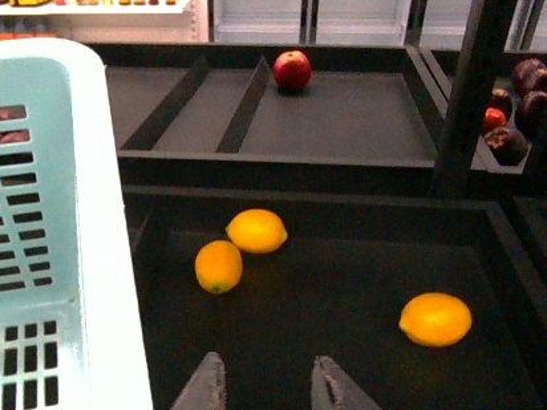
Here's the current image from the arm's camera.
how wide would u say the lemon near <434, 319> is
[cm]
9 centimeters
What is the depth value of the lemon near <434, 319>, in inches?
26 inches
